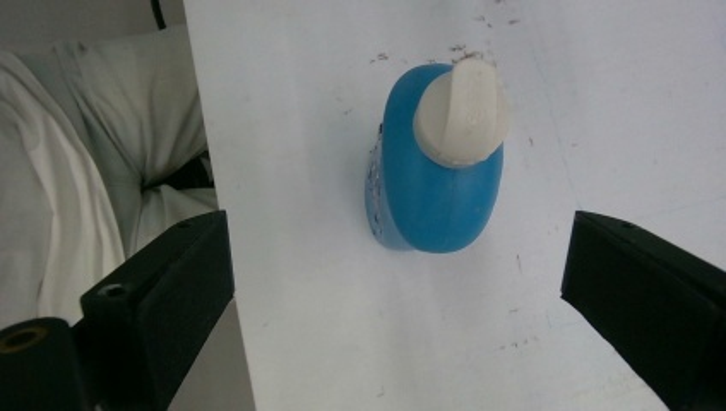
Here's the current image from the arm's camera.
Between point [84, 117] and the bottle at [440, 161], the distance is 44.9 cm.
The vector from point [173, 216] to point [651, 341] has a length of 46.0 cm.
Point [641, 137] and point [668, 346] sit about 33.4 cm from each other.
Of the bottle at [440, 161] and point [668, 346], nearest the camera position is point [668, 346].
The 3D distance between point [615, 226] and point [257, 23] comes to 33.1 cm.
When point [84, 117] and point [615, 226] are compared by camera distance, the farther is point [84, 117].
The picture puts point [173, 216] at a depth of 43.7 cm.
